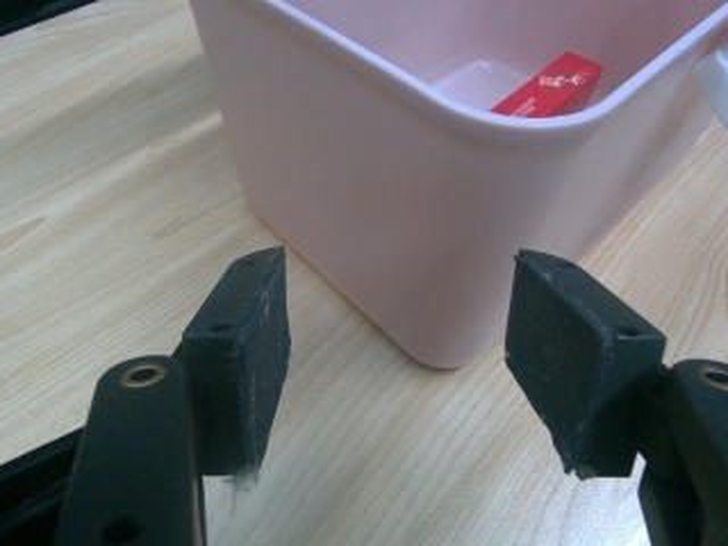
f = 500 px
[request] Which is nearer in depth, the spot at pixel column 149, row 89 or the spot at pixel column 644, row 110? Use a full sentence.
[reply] Depth-wise, of the spot at pixel column 149, row 89 and the spot at pixel column 644, row 110, the nearer is the spot at pixel column 644, row 110.
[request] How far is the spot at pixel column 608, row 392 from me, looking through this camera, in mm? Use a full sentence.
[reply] The distance between the lens and the spot at pixel column 608, row 392 is 76 millimeters.
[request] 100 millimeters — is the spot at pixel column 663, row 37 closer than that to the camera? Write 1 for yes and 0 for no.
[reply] 0
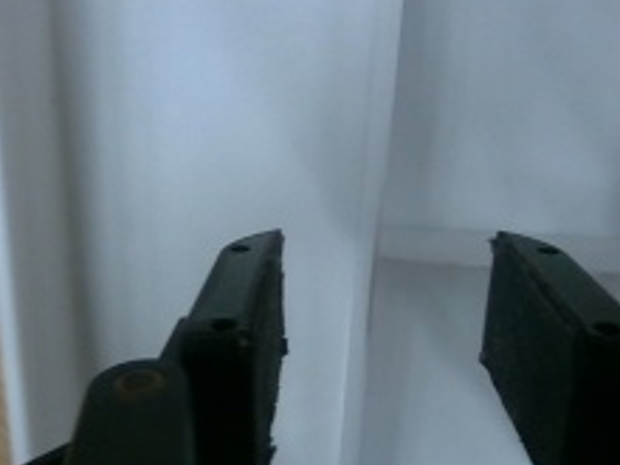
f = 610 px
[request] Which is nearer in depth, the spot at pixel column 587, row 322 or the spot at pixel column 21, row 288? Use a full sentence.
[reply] Depth-wise, of the spot at pixel column 587, row 322 and the spot at pixel column 21, row 288, the nearer is the spot at pixel column 587, row 322.
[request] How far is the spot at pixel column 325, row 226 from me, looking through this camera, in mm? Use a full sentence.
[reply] The distance between the lens and the spot at pixel column 325, row 226 is 154 millimeters.
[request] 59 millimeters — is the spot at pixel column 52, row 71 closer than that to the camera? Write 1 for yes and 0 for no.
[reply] 0
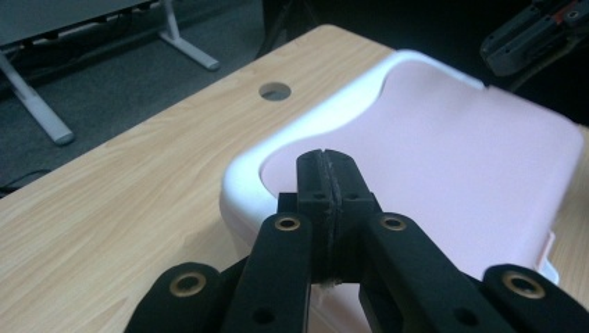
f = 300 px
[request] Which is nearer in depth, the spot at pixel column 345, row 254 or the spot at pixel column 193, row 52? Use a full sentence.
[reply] Depth-wise, of the spot at pixel column 345, row 254 and the spot at pixel column 193, row 52, the nearer is the spot at pixel column 345, row 254.
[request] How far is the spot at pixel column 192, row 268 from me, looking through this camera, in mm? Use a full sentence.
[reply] The distance between the lens and the spot at pixel column 192, row 268 is 61 millimeters.
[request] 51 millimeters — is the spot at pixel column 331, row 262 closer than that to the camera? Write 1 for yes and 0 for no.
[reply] 0
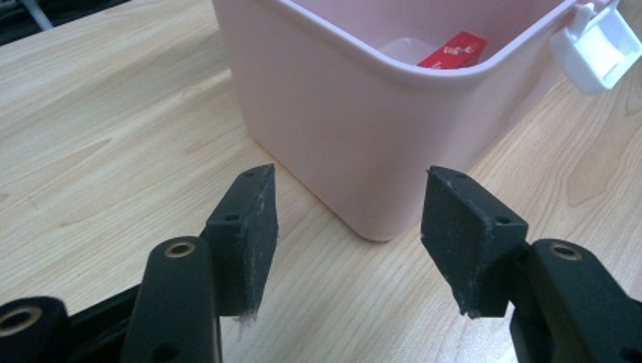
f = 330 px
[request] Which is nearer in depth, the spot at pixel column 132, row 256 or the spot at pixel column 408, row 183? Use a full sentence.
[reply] Depth-wise, of the spot at pixel column 132, row 256 and the spot at pixel column 408, row 183, the nearer is the spot at pixel column 408, row 183.
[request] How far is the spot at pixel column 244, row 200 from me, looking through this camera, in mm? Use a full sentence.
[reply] The distance between the lens and the spot at pixel column 244, row 200 is 84 millimeters.
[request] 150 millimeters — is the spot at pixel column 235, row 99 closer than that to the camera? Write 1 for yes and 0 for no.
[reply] 0
